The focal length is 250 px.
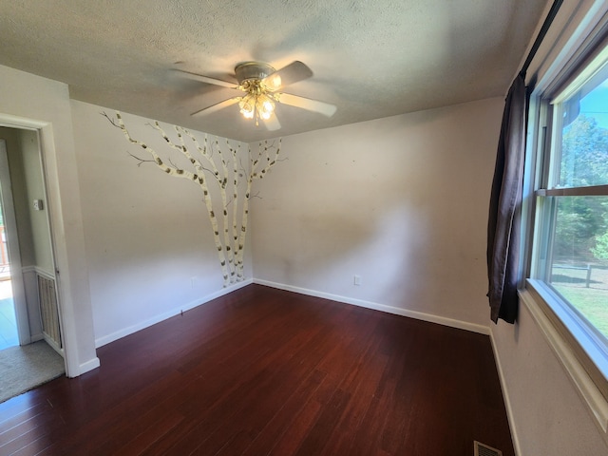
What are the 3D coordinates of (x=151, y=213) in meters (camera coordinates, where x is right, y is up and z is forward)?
(-1.72, 0.17, 2.79)

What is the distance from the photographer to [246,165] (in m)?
3.90

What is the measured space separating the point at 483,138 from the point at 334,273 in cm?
222

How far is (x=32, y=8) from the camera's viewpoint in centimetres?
115

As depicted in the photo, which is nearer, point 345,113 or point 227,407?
point 227,407

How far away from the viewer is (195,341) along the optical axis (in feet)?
8.18

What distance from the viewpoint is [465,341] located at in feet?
7.95

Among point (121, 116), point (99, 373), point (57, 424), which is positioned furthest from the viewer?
point (121, 116)

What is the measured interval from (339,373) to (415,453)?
2.38 ft

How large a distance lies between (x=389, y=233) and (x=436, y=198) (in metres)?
0.63

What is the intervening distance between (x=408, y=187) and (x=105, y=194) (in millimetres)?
3139

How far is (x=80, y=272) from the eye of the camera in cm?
203

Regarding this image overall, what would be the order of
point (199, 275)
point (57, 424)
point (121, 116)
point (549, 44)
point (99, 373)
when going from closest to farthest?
1. point (549, 44)
2. point (57, 424)
3. point (99, 373)
4. point (121, 116)
5. point (199, 275)

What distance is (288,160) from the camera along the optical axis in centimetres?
360

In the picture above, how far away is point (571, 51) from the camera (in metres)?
1.04

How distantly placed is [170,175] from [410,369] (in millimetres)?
3182

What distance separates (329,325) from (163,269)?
204 centimetres

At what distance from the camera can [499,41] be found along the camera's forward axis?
1422 mm

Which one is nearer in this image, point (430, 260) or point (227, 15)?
point (227, 15)

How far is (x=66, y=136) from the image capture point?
1888 millimetres

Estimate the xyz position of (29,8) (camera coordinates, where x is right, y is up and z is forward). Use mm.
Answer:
(-1271, 1020, 1148)

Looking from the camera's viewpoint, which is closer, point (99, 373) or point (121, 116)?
point (99, 373)

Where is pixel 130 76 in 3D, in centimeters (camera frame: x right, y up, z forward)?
(-125, 110, 179)
